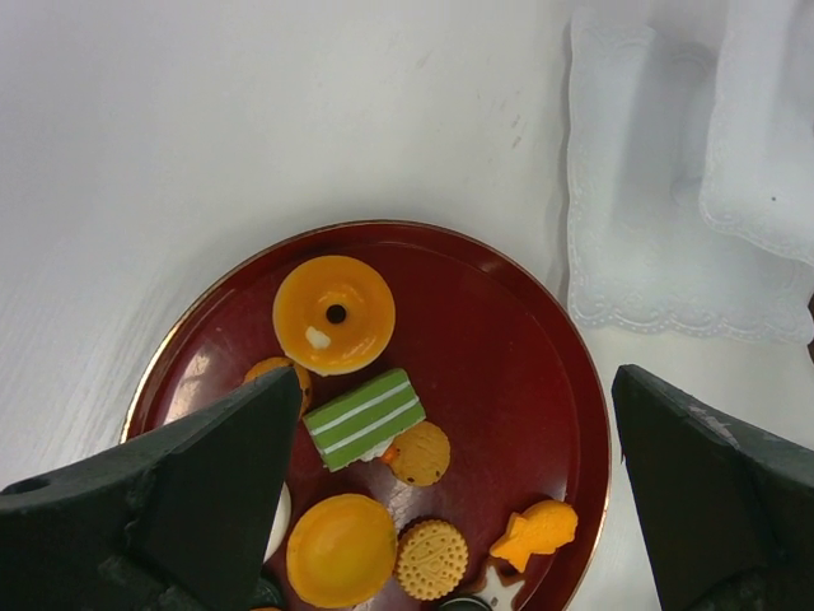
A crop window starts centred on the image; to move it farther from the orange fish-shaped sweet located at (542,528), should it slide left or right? left
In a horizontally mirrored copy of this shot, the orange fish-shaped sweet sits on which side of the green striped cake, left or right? left
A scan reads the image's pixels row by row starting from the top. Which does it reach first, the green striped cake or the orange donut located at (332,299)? the orange donut
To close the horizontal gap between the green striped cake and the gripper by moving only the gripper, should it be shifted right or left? left
